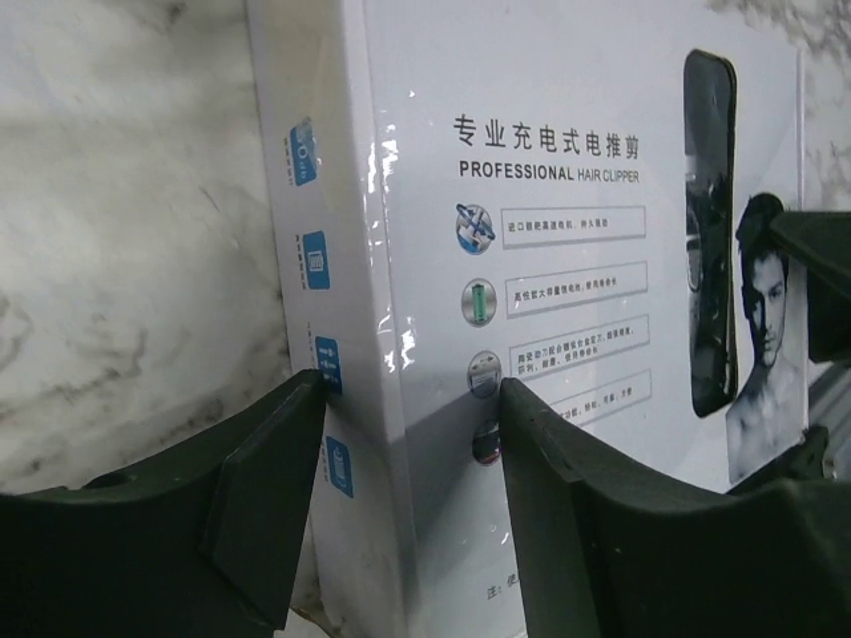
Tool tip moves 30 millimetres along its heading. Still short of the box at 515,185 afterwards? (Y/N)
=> Y
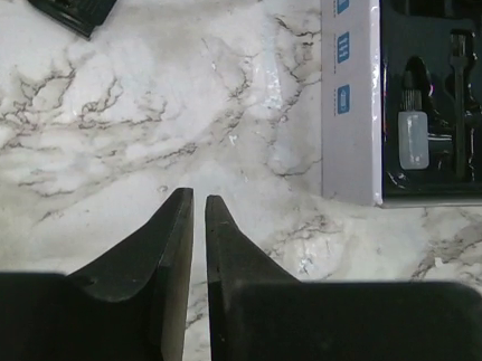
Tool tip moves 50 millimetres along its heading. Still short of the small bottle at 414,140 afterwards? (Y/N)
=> Y
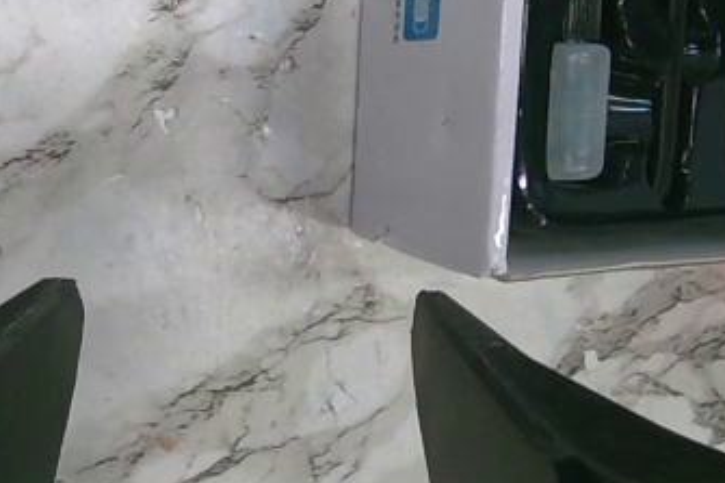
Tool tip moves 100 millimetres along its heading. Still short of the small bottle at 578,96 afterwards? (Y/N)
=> N
